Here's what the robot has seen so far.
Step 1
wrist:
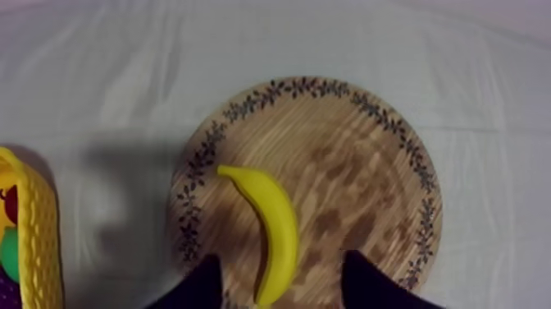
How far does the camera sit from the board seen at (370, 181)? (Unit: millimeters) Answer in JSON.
{"result_mm": 386}
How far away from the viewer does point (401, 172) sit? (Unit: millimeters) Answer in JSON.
{"result_mm": 389}
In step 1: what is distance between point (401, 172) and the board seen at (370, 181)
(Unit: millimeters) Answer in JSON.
{"result_mm": 46}
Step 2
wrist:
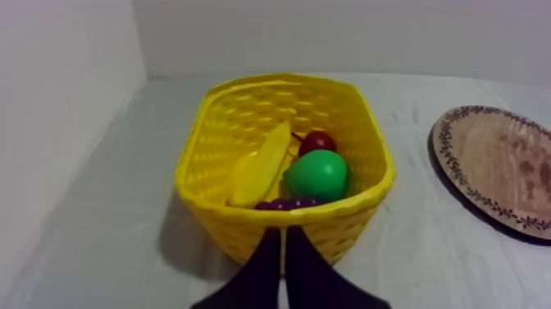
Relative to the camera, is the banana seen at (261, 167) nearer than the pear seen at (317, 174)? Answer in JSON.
{"result": false}
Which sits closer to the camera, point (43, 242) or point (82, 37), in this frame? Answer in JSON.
{"result": "point (43, 242)"}
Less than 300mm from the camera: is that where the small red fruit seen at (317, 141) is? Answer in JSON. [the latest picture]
{"result": false}
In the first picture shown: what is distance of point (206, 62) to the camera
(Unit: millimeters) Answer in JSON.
{"result_mm": 403}
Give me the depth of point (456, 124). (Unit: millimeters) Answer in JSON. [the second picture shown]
{"result_mm": 461}
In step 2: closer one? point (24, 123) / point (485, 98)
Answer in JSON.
{"result": "point (24, 123)"}
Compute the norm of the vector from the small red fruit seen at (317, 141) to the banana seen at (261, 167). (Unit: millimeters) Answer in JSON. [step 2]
{"result_mm": 76}
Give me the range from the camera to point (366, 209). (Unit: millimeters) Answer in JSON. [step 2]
{"result_mm": 242}
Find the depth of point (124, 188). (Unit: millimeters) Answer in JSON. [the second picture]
{"result_mm": 420}
